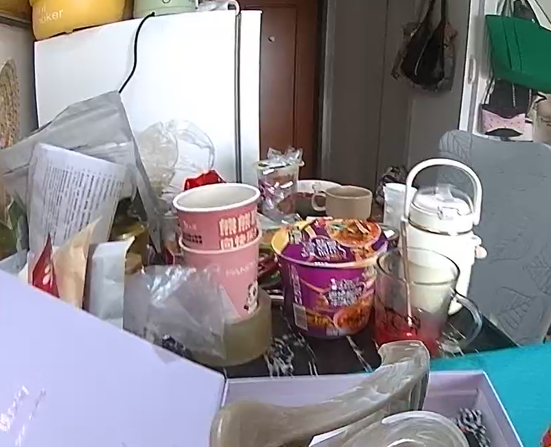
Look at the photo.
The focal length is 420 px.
The distance between the lens and the point at (x=306, y=338) is 482 millimetres.
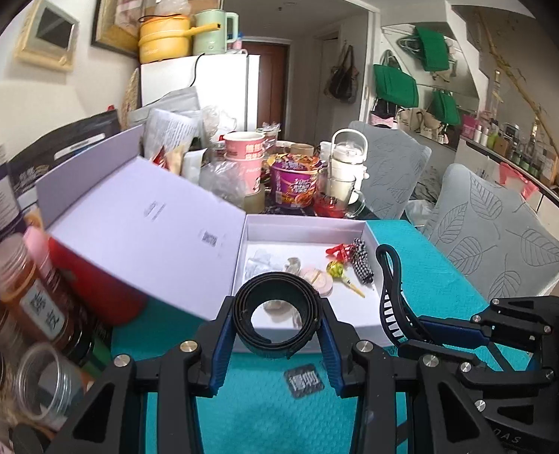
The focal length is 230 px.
The distance between the lens and the point at (x=406, y=321) is 121 millimetres.
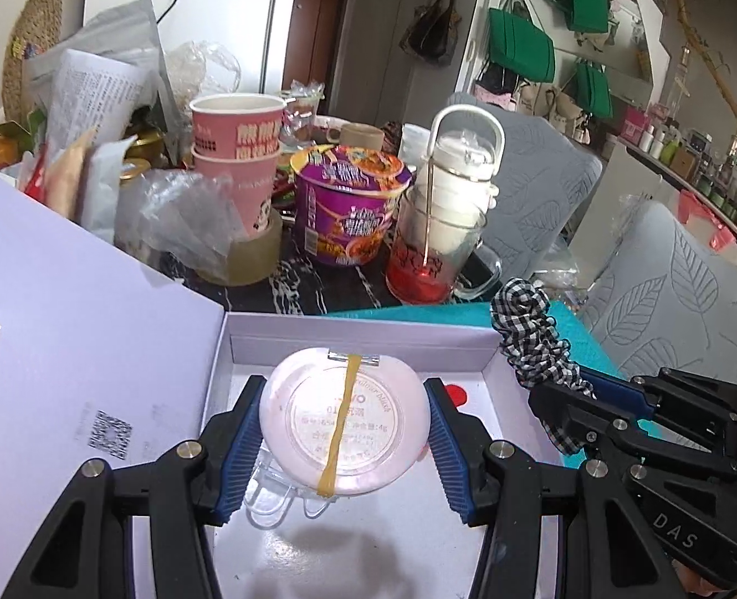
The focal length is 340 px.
The distance between the lens and the point at (x=240, y=260) is 315 millimetres.
